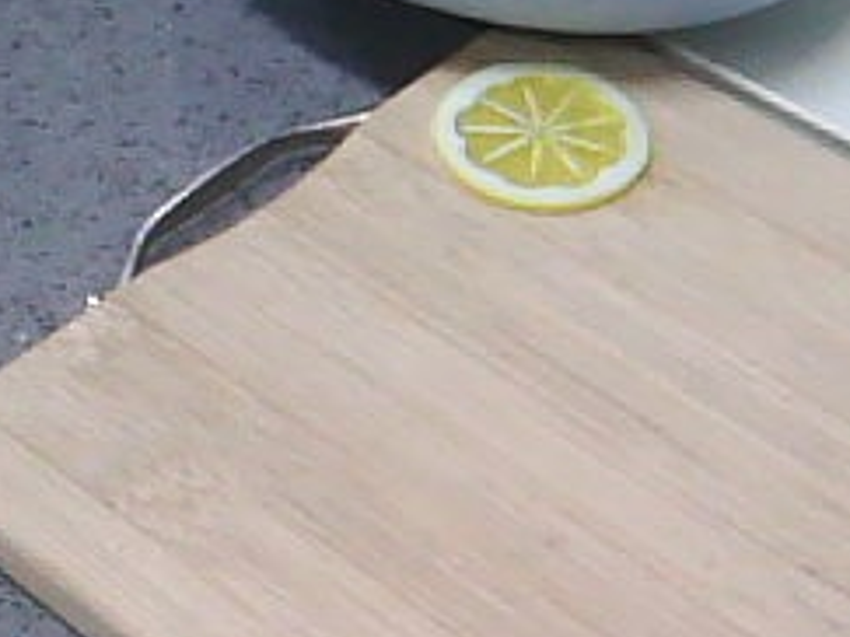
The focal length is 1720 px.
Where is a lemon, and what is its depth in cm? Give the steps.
Position in the image: (540, 138)
Edge pixels: (435, 138), (648, 138)
Apparent size = 648 - 435 = 213 px
Physical size ≈ 5.7 cm
Distance = focal length * physical size / apparent size = 1720 * 5.7 / 213 = 46.0 cm
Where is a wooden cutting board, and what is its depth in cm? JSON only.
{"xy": [540, 533], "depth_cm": 37.6}
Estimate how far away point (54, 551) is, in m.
0.36
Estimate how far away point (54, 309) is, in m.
0.43
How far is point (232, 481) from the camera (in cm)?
37.9
